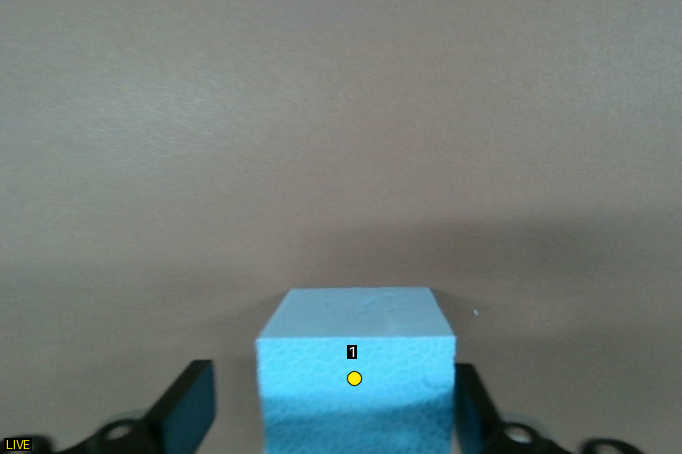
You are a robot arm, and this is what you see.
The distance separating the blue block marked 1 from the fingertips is 42 millimetres.
